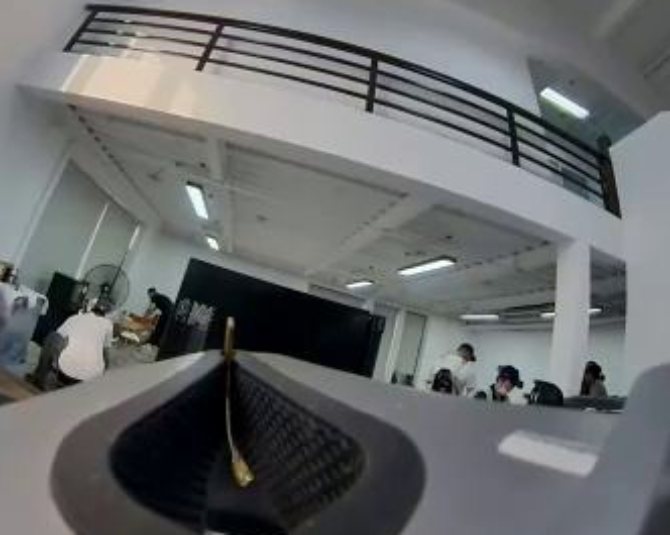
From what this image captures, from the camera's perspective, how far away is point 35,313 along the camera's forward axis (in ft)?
6.867

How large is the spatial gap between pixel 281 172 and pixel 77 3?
9.624 feet

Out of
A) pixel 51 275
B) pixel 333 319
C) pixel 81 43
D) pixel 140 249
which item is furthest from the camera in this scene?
pixel 140 249

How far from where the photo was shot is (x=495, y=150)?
279.0cm

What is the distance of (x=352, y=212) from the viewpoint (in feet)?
11.888

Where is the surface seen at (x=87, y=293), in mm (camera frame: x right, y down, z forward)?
(-3404, 545, 3384)

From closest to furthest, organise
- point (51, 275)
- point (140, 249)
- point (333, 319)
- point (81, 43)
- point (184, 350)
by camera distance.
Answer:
point (184, 350) < point (333, 319) < point (81, 43) < point (51, 275) < point (140, 249)

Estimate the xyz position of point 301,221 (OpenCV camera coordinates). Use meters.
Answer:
(-0.443, -0.636, 4.206)

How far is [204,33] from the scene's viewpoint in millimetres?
2058

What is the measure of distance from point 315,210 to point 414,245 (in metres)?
1.413

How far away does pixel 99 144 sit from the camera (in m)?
2.827

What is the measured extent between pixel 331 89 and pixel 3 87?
297.6 cm

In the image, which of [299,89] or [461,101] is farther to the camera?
[461,101]

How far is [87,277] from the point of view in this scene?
11.388 feet

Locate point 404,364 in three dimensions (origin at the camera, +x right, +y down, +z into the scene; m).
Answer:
(1.525, 2.062, 6.855)

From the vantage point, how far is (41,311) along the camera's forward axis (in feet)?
7.136

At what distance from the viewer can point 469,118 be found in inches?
106.41

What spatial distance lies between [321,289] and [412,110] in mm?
4714

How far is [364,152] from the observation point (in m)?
2.158

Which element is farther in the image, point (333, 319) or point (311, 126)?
point (311, 126)

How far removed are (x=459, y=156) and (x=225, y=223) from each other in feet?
12.240

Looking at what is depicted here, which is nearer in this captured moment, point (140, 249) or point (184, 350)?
point (184, 350)

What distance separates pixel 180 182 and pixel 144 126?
1316 mm
